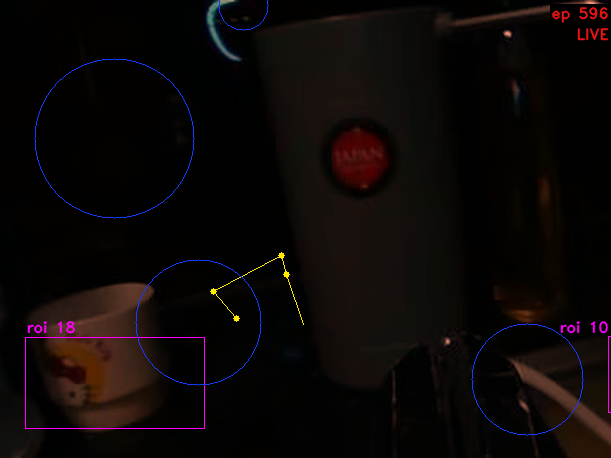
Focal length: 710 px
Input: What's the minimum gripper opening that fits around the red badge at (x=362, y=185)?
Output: Approx. 1.5 inches.
